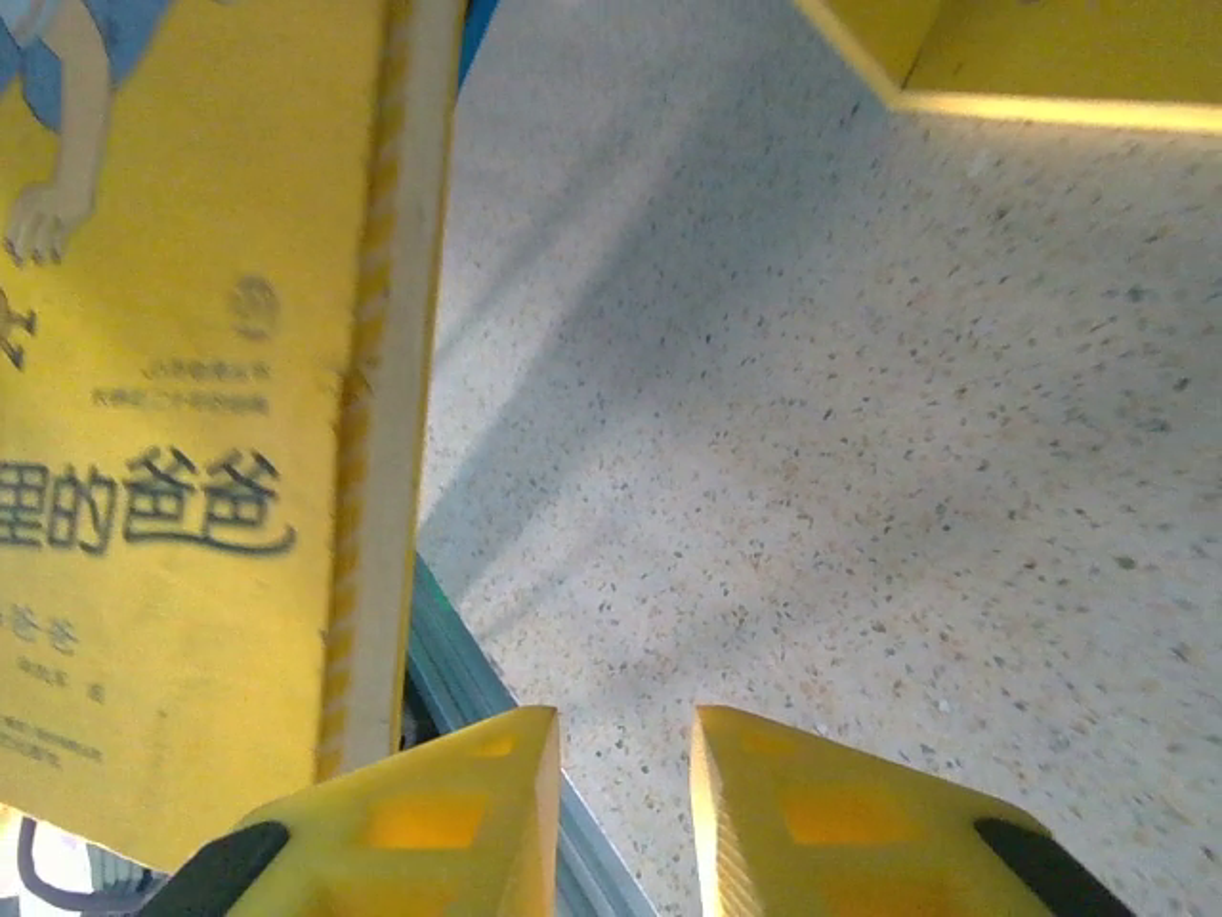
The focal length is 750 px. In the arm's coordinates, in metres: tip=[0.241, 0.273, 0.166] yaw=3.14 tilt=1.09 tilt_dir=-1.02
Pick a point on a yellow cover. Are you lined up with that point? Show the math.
Yellow cover: at (205, 300)
Going straight down, the gripper lands at: (1044, 755)
Gap right in the image ≈ -0.042 m
Gap up in the image ≈ 0.064 m
Image right, in the arm's axes = (cos(yaw), sin(yaw)) = (cos(3.14), sin(3.14)) = (-1.000, 0.002)
Image up, in the arm's axes = (-sin(yaw), cos(yaw)) = (-0.002, -1.000)
Move = gap right × image right + gap up × image up = -0.042 × (-1.000, 0.002) + 0.064 × (-0.002, -1.000) = (0.042, -0.064) m
Target = tip + move = (0.241, 0.273) + (0.042, -0.064) = (0.283, 0.209) m
Length of the move = √(0.042² + (-0.064)²) = 0.077 m
Lined up (within 0.02 m)? 0.077 ≥ 0.02, so no
